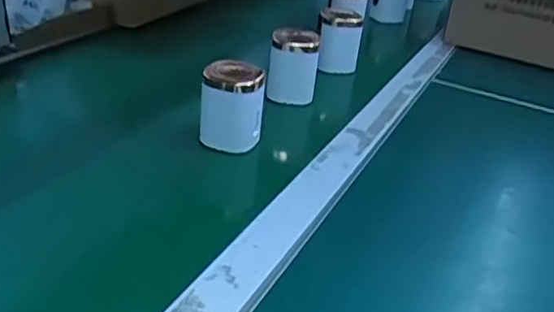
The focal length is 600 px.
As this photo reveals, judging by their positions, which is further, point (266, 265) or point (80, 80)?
point (80, 80)

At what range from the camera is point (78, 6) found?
0.837 metres

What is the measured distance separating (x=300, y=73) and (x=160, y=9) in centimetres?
30.0

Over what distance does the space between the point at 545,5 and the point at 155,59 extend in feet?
1.862

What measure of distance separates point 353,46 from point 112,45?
1.111ft

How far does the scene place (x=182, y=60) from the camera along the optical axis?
35.35 inches

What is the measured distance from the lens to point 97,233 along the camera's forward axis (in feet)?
2.497

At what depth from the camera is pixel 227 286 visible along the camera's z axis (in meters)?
0.405

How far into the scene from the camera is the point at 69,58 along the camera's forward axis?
0.801m

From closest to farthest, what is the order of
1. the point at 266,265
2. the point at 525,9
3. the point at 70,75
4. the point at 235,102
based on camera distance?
the point at 266,265
the point at 235,102
the point at 70,75
the point at 525,9

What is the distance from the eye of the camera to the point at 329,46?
32.28 inches

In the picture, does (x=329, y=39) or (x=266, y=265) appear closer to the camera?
(x=266, y=265)

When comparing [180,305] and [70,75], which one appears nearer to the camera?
[180,305]

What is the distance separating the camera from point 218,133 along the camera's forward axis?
58.1 centimetres

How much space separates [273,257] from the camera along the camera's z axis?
17.36 inches

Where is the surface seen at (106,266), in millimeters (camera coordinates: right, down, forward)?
(-216, 141, 768)

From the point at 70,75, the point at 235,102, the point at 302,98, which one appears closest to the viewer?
the point at 235,102

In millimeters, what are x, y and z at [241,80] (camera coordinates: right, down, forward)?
(-33, -71, 561)

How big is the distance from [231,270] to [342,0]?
613 mm

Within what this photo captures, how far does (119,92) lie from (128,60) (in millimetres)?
48

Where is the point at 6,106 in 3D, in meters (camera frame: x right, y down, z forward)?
(-0.335, -0.061, 0.748)

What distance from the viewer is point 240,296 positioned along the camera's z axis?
40.0 centimetres

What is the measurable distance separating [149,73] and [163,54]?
3.6cm
